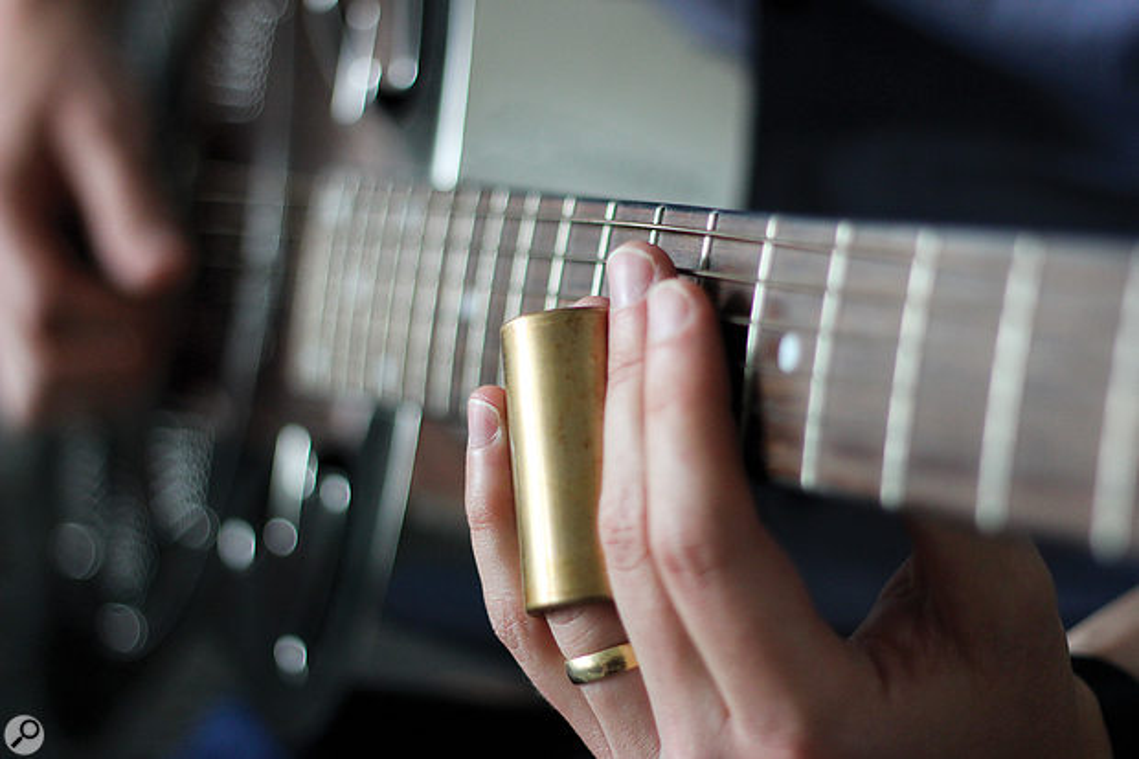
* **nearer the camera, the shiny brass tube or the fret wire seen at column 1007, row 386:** the fret wire
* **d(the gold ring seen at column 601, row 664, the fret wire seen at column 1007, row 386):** 110 mm
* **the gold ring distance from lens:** 352 mm
